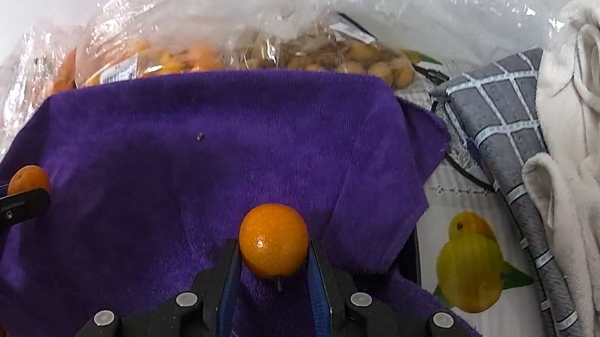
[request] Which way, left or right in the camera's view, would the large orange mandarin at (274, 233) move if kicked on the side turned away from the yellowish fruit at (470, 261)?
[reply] Right.
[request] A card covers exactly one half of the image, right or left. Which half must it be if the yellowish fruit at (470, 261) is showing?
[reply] Left.
